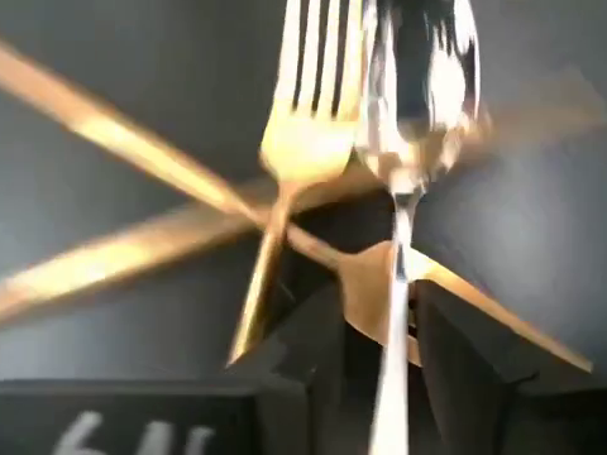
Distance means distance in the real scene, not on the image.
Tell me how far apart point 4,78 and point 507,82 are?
0.479ft

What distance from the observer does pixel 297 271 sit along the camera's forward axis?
4.26 inches

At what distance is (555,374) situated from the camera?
2.23 inches

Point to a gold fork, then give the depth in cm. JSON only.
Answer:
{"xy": [306, 108], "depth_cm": 10.6}

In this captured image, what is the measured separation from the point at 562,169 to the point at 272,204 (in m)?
0.076

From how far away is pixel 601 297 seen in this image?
97mm

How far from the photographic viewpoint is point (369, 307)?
10.1 centimetres

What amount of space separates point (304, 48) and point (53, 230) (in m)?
0.090

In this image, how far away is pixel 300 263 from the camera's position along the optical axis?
0.354 ft

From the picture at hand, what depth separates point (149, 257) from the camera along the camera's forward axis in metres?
0.120

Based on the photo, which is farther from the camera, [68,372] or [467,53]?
[68,372]

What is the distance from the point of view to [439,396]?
84 millimetres

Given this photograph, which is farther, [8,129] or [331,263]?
[8,129]

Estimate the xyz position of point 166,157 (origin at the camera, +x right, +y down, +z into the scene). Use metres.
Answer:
(-0.038, -0.020, 0.120)

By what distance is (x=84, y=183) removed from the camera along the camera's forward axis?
0.126 m

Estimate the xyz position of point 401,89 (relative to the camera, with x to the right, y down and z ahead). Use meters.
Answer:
(0.023, -0.033, 0.095)

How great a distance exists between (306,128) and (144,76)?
0.176 ft

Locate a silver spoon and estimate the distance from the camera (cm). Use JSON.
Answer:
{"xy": [420, 76], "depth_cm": 9.4}
